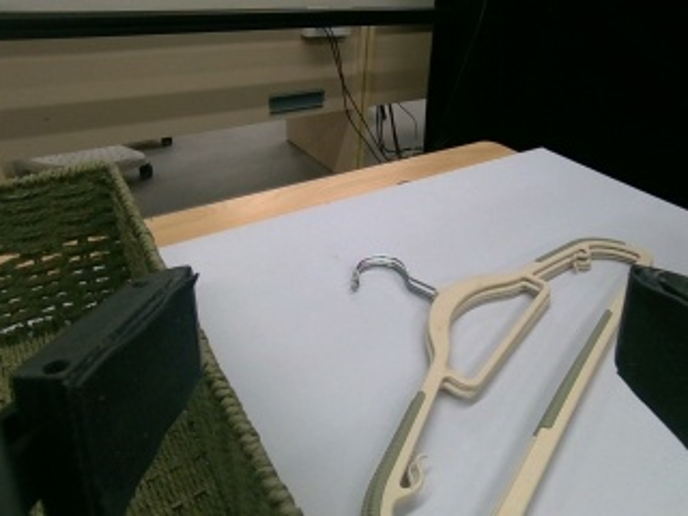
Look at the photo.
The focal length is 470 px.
From where the picture was taken, the basket wall at 33,259 is about 322 mm away.
The spot at pixel 370,106 appears at a camera distance of 1826 mm.
The scene depth at the spot at pixel 319,340 is 359 mm.
distance from the basket wall at 33,259 to the spot at pixel 370,106 is roughly 1648 mm
